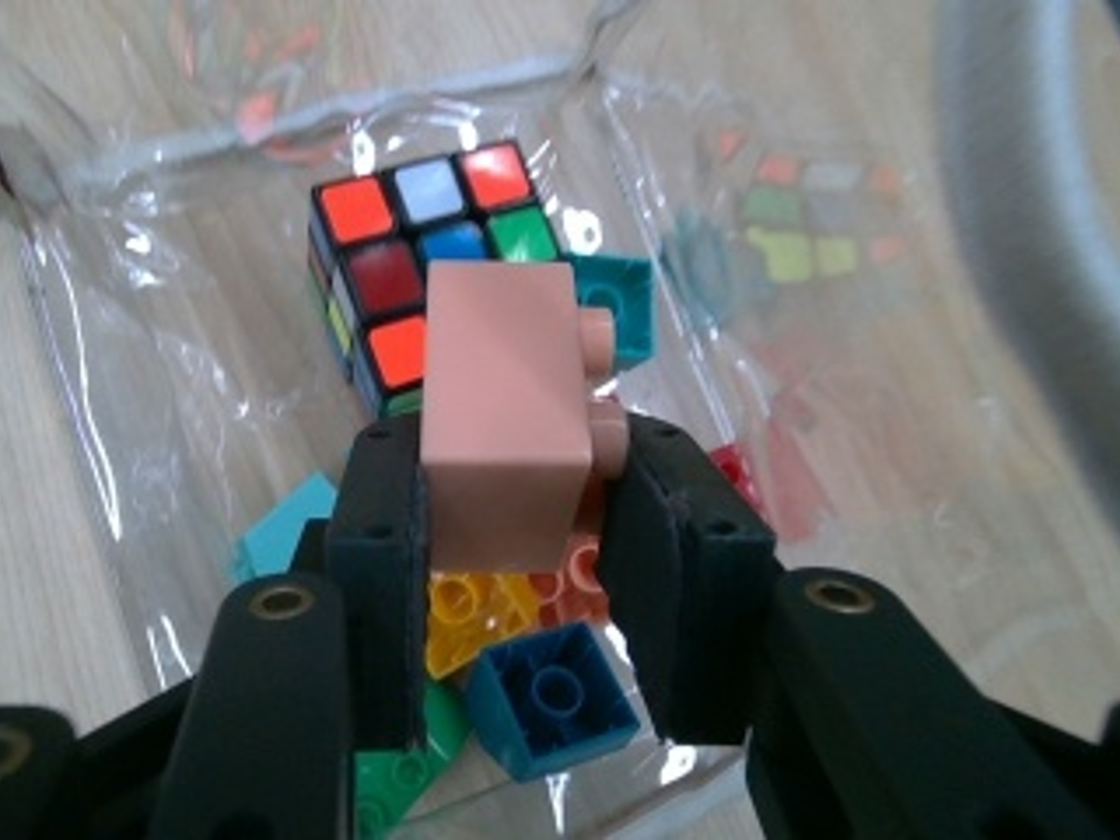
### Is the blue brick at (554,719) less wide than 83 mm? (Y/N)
Y

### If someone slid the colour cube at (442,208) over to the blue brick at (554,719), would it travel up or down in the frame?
down

